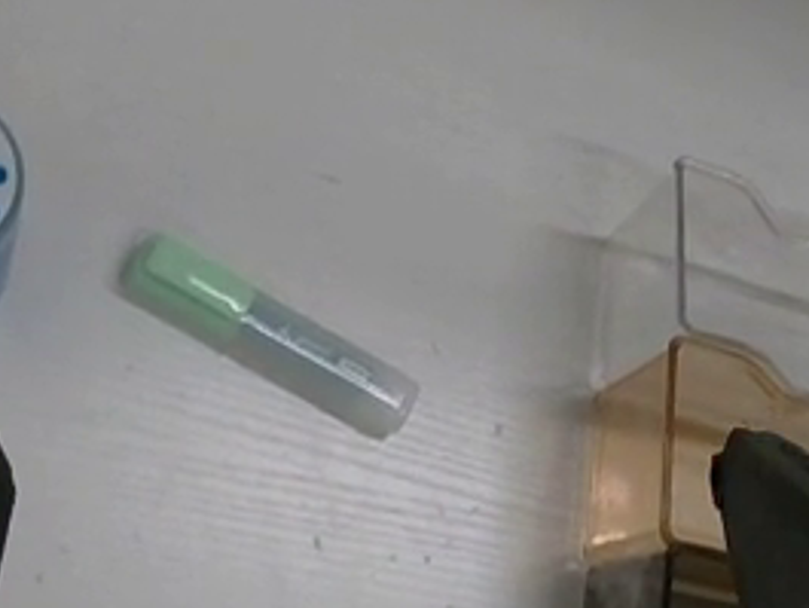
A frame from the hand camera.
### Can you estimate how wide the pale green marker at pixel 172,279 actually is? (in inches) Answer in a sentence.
The pale green marker at pixel 172,279 measures 1.1 inches across.

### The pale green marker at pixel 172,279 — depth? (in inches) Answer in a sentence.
From the viewpoint of this photo, the pale green marker at pixel 172,279 is 16.9 inches away.

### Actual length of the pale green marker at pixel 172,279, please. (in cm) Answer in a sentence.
The true length of the pale green marker at pixel 172,279, not its pixel size, is 11.9 centimetres.

